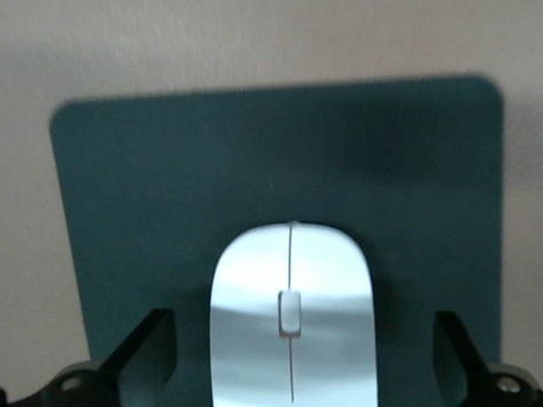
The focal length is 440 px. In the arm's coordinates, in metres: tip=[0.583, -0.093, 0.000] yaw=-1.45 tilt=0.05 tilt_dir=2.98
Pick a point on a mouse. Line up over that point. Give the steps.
Mouse: pixel (291, 298)
Where the gripper would land: (304, 336)
Gap right in the picture ≈ -0.002 m
Gap up in the picture ≈ 0.022 m
Picture right, in the arm's axes = (cos(yaw), sin(yaw)) = (cos(-1.45), sin(-1.45)) = (0.121, -0.993)
Picture up, in the arm's axes = (-sin(yaw), cos(yaw)) = (0.993, 0.121)
Move = gap right × picture right + gap up × picture up = -0.002 × (0.121, -0.993) + 0.022 × (0.993, 0.121) = (0.022, 0.005) m
Goal = tip + move = (0.583, -0.093) + (0.022, 0.005) = (0.605, -0.088) m
Distance to move = √(0.022² + 0.005²) = 0.023 m
Already lined up (within 0.02 m)? 0.023 ≥ 0.02, so no
